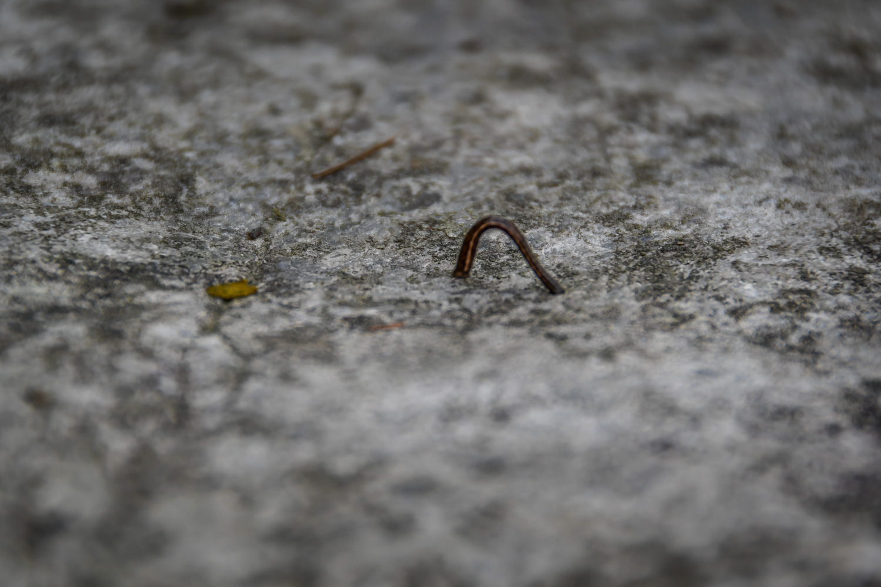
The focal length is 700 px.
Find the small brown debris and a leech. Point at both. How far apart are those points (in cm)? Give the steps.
Small brown debris: pixel (354, 158), depth ≈ 10.5 cm
Leech: pixel (516, 239), depth ≈ 8.0 cm
Gap in the image plane ≈ 2.6 cm
Depth gap = 10.5 - 8.0 = 2.5 cm
Distance = sqrt(gap in the image plane^2 + depth gap^2) = sqrt(2.6^2 + 2.5^2) = 3.6 cm
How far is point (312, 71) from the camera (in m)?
0.122
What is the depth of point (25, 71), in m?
0.115
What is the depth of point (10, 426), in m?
0.064
